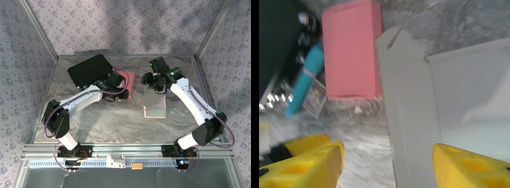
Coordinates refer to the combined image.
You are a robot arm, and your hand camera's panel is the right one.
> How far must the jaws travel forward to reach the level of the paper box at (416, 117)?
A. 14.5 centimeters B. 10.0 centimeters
B
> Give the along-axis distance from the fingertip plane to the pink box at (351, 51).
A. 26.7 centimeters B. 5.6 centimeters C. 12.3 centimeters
A
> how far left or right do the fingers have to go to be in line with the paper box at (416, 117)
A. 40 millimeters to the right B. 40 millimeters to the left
A
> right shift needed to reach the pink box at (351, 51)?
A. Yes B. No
B
